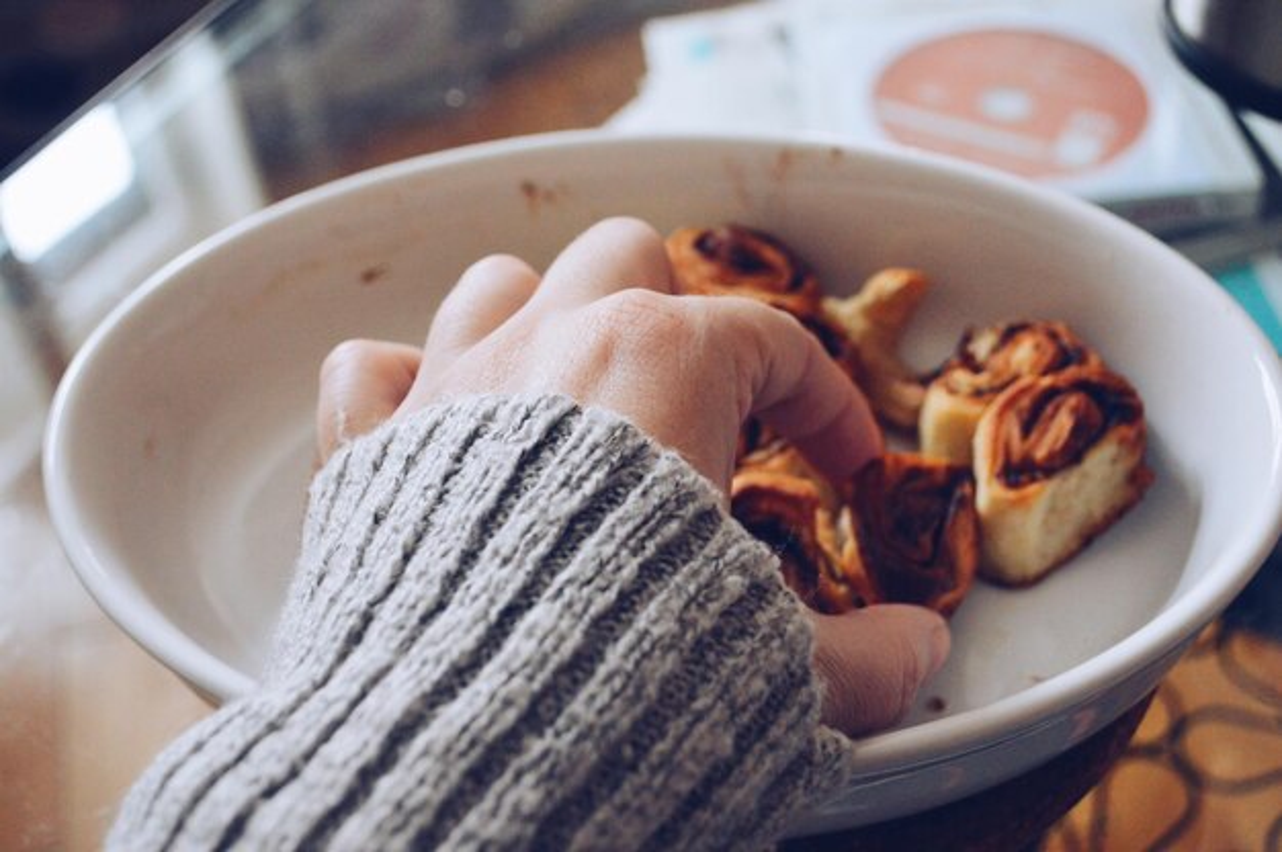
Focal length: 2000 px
Operator: Check whether the swirl pastry at pixel [1055, 470] measures more than 62 mm from side to side.
Robot: No.
Operator: Please tell me how long the swirl pastry at pixel [1055, 470] is.
Robot: 46 mm.
